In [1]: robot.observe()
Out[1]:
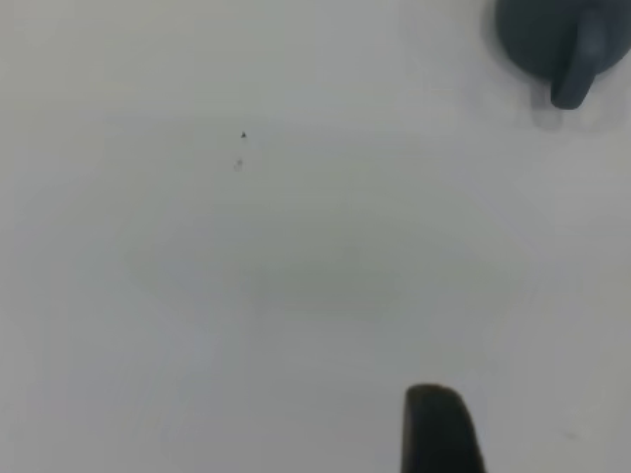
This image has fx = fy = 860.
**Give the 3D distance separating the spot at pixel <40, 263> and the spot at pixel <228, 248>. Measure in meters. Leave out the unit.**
0.109

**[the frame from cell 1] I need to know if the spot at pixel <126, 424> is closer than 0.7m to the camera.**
Yes.

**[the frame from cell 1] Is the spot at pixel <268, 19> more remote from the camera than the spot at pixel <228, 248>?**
Yes.

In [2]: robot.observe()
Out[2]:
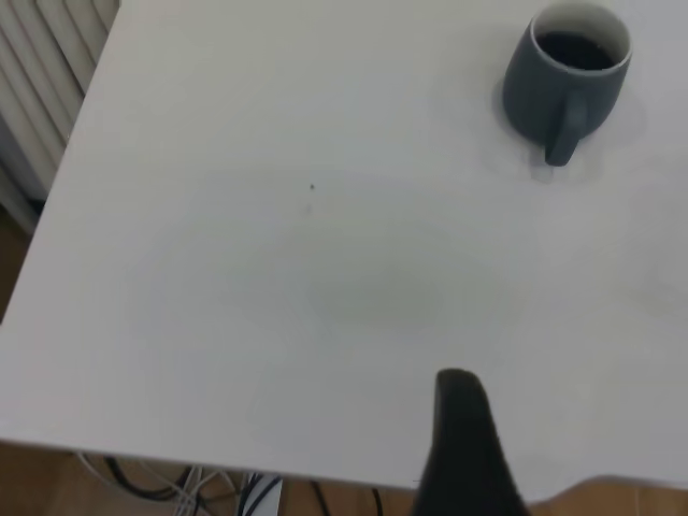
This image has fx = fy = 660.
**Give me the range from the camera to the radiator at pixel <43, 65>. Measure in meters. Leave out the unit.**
0.939

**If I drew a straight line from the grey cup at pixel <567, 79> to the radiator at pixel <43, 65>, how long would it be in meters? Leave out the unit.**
0.755

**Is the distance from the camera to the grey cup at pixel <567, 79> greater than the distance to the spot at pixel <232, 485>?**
No.

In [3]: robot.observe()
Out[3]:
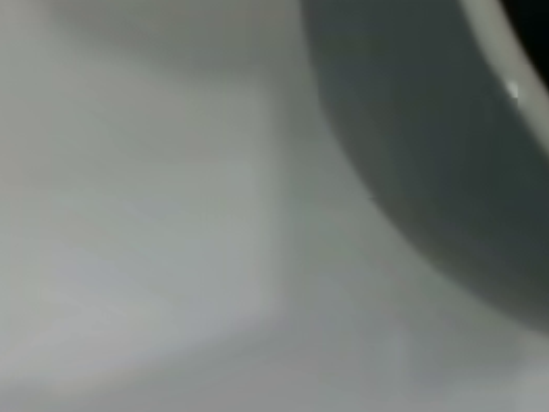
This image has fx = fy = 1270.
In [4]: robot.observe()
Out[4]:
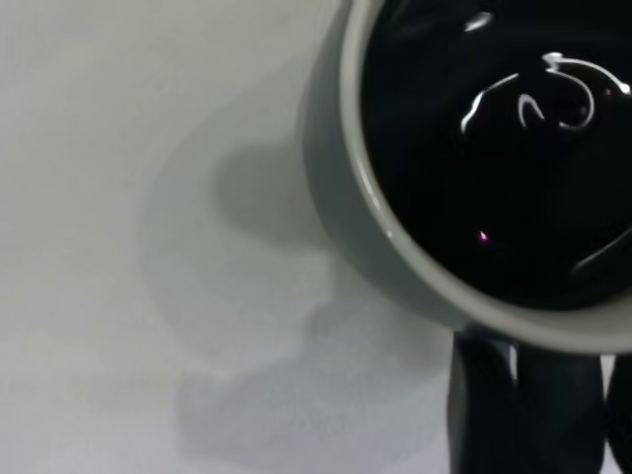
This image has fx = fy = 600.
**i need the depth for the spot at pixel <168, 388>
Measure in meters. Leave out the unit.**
0.192

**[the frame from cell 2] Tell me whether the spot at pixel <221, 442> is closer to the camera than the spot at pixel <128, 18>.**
Yes.

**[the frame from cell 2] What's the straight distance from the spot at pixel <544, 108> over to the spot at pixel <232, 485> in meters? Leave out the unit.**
0.710

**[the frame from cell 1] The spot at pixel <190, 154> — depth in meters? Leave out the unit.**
0.538

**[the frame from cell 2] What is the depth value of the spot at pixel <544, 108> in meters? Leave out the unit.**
0.530

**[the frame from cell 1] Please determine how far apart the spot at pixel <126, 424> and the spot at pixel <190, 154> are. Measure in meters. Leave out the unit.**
0.174

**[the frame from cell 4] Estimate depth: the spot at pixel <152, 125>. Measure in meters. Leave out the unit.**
0.193

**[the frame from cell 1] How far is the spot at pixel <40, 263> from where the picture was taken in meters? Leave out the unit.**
0.499

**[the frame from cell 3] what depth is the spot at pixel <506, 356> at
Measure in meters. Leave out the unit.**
0.198

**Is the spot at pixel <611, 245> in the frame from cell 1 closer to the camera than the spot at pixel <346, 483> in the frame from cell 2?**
No.

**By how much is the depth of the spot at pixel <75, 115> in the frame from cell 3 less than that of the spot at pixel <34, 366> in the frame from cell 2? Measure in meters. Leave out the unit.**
0.279

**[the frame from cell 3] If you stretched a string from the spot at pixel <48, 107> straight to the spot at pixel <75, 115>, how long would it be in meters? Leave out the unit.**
0.004

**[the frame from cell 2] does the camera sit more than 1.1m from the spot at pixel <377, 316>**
No.

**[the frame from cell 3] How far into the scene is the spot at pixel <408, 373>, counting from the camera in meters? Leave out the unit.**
0.199

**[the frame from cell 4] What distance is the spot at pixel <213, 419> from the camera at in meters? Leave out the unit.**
0.192

